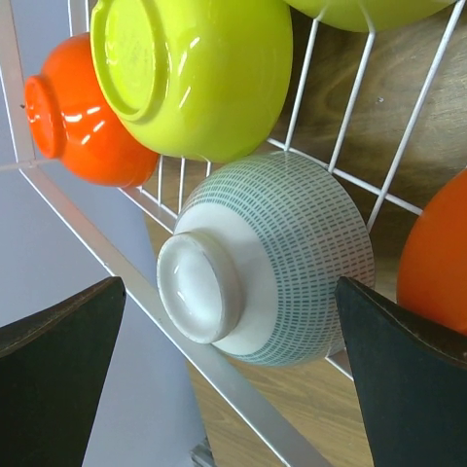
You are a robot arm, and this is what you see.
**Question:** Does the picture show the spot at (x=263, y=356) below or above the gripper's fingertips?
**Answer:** The spot at (x=263, y=356) appears below the gripper's fingertips in the picture.

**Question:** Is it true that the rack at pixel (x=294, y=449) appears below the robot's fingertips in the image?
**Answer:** Yes.

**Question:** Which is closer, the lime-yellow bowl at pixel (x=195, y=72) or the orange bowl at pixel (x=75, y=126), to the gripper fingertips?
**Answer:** Closer one's the lime-yellow bowl.

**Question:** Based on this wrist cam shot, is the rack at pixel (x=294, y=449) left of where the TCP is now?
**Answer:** No.

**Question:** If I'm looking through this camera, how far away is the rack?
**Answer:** 15.5 centimeters from the camera.

